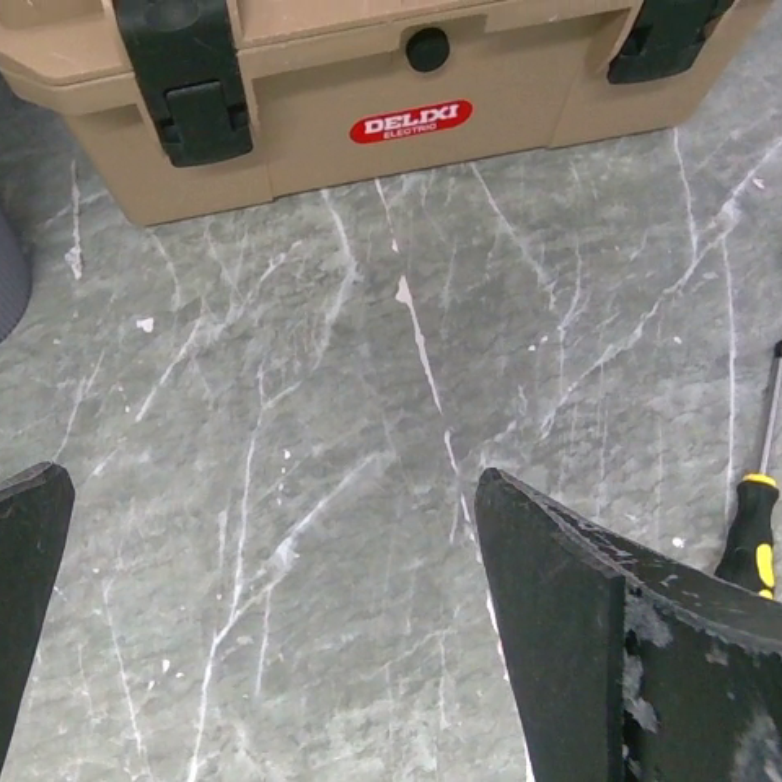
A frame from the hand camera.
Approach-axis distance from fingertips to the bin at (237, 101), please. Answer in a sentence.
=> That'd be 0.269 meters.
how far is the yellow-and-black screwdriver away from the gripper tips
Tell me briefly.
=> 0.364 meters, roughly.
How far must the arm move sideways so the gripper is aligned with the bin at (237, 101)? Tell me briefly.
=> Approximately 0.029 meters left.
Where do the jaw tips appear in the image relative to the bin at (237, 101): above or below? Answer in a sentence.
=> The jaw tips appear below the bin at (237, 101) in the image.
